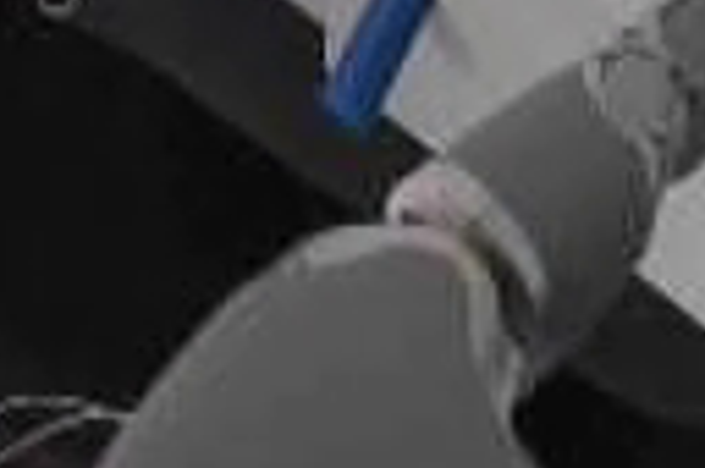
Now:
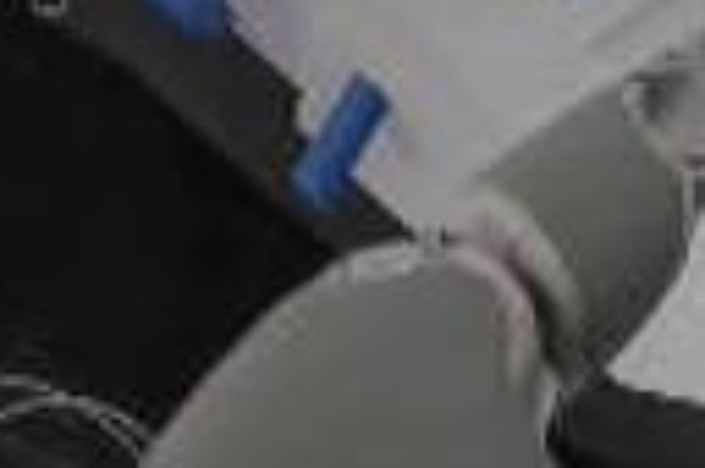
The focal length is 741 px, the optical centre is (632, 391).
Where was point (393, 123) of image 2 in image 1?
[438, 21]
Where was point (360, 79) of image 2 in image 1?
out of view
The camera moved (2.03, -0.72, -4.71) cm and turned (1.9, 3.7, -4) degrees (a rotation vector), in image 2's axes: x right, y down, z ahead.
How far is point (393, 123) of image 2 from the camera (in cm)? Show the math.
Same point in image 1: (438, 21)
Lens distortion: too large to triangulate
Depth ~ 24.9 cm
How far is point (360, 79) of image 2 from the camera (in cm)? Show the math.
Same point in image 1: out of view, so can't triangulate
Depth ~ 22.3 cm
